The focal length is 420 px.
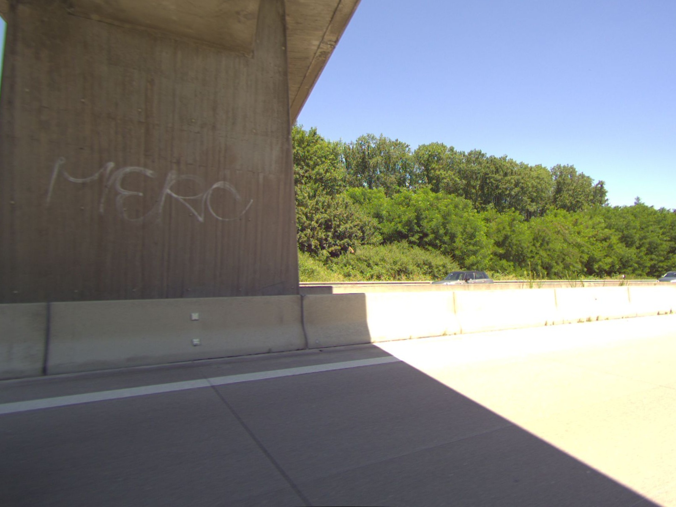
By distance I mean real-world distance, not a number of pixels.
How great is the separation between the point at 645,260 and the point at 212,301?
64.6m

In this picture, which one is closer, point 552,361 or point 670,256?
point 552,361

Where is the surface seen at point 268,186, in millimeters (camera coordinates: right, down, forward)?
(-1273, -1176, 7652)

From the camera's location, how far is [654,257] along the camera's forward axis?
5789 centimetres

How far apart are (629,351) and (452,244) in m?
36.1

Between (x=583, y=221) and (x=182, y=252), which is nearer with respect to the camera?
(x=182, y=252)

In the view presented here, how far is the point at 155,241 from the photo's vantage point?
22.2 ft

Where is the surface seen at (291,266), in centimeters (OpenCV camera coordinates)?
(-89, 24, 800)

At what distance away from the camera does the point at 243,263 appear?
749cm

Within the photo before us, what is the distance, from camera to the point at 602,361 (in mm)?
6154

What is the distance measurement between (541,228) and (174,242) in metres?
46.3

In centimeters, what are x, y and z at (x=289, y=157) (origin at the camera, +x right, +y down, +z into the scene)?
(-91, -171, 776)

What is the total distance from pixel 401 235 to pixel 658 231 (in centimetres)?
4150

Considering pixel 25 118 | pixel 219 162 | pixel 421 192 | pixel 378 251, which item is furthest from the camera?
pixel 421 192

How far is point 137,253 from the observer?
6698 millimetres

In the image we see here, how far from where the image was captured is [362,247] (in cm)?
3643

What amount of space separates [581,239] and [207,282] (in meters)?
49.2

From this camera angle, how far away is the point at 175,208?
22.6 ft

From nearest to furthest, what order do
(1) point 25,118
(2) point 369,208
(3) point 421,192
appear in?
(1) point 25,118
(2) point 369,208
(3) point 421,192

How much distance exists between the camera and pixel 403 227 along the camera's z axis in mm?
44568

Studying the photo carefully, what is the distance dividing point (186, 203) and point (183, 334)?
2.15 m

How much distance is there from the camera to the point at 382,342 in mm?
7081

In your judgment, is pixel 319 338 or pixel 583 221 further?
pixel 583 221
